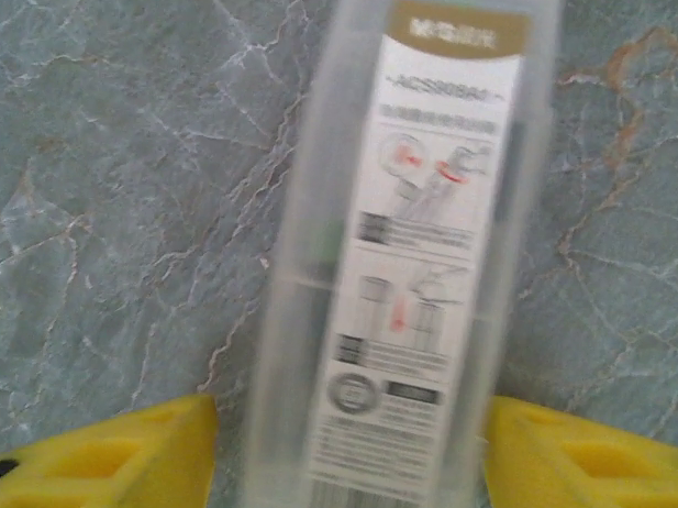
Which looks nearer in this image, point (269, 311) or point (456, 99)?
point (456, 99)

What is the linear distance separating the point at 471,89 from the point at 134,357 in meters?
0.094

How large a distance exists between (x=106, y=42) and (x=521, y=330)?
0.116 m

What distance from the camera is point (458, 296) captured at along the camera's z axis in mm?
75

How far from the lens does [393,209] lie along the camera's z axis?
0.250 ft

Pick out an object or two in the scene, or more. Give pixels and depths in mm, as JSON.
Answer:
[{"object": "printed paper label", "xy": [399, 269], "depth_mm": 78}]

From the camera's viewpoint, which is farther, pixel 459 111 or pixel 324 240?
pixel 324 240

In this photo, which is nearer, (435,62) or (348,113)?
(435,62)

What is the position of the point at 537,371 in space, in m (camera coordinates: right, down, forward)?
(0.043, 0.026, 0.092)

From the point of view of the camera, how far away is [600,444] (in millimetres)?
69

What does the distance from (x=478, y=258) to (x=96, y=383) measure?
9.3cm

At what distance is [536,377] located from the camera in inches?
3.64

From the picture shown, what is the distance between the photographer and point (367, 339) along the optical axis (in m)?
0.079

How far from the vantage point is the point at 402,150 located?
0.248 ft

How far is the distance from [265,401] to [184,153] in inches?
2.38

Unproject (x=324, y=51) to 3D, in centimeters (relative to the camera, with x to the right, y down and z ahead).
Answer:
(-0.3, -4.5, 9.6)

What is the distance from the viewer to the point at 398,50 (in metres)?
0.075

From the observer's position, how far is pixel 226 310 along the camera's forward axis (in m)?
0.100
